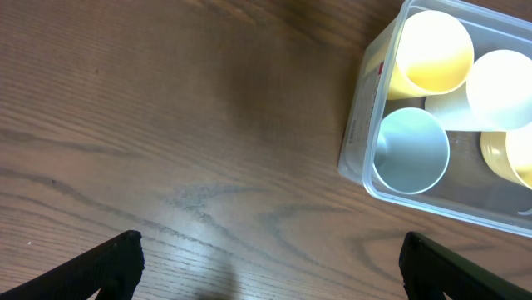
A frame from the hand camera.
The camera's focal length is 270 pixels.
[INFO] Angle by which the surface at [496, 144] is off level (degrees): 71
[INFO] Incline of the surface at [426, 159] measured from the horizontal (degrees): 85
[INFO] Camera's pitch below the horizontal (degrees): 84
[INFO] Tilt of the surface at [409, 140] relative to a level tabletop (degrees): 88
